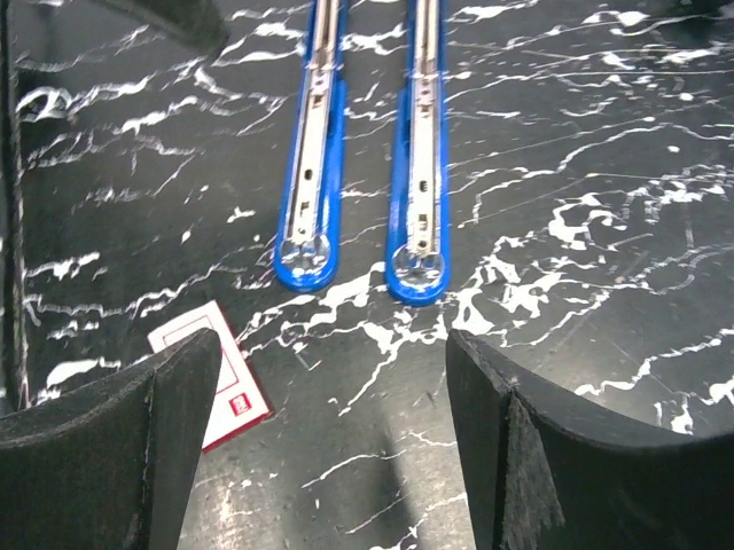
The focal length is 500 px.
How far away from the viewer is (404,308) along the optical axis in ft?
0.917

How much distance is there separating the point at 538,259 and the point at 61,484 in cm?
27.0

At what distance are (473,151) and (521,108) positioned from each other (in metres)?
0.051

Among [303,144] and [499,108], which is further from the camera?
[499,108]

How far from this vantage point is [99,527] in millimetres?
78

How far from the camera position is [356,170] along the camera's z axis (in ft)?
1.042

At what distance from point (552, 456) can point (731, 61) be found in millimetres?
413

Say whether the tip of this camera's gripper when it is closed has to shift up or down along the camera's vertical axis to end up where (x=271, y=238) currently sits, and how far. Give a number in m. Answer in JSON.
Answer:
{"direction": "up", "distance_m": 0.041}

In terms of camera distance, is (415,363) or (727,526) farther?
(415,363)

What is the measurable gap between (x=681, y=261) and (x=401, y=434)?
194 millimetres

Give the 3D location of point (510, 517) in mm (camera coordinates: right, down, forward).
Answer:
(26, 44, 91)

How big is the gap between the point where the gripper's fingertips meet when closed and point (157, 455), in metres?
0.061

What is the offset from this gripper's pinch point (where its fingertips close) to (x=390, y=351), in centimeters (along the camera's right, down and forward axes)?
(2.4, 2.2, 12.1)

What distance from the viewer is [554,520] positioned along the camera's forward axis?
2.81 inches

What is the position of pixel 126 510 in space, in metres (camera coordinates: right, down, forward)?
(-0.043, 0.042, 0.087)

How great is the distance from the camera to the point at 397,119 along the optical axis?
1.075 feet

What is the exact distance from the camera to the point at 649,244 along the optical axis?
0.298m

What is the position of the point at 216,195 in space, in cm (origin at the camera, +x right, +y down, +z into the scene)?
(-9.4, -5.0, 30.9)

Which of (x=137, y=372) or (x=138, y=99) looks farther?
(x=138, y=99)

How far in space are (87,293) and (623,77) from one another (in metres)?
0.379

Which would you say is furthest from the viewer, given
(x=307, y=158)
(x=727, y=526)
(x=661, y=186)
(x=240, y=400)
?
(x=661, y=186)

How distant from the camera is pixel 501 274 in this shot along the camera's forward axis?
289 millimetres

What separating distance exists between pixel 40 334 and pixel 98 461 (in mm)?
238

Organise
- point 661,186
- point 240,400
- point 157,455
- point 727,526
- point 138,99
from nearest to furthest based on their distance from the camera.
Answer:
point 727,526, point 157,455, point 240,400, point 661,186, point 138,99

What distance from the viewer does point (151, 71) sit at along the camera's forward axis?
351 millimetres

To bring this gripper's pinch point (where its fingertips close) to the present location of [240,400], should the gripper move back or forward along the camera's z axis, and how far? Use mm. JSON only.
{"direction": "forward", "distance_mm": 98}

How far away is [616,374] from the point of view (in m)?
0.266
